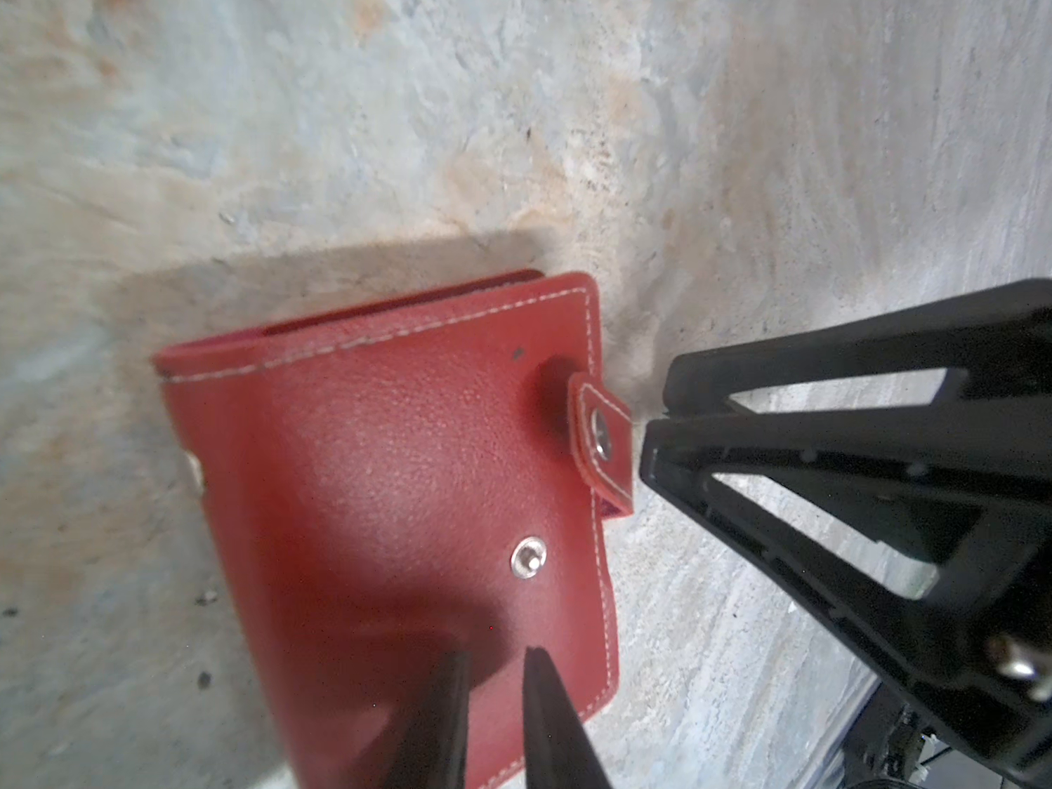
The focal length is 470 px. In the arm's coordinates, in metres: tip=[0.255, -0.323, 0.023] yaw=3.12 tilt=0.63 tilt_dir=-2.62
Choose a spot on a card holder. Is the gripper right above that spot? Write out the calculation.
Card holder: at (390, 480)
Where the gripper would land: (461, 640)
Gap right in the image ≈ -0.015 m
Gap up in the image ≈ 0.038 m
Image right, in the arm's axes = (cos(yaw), sin(yaw)) = (cos(3.12), sin(3.12)) = (-1.000, 0.022)
Image up, in the arm's axes = (-sin(yaw), cos(yaw)) = (-0.022, -1.000)
Move = gap right × image right + gap up × image up = -0.015 × (-1.000, 0.022) + 0.038 × (-0.022, -1.000) = (0.014, -0.038) m
Goal = tip + move = (0.255, -0.323) + (0.014, -0.038) = (0.269, -0.361) m
Distance to move = √(0.014² + (-0.038)²) = 0.040 m
Lined up (within 0.02 m)? 0.040 ≥ 0.02, so no
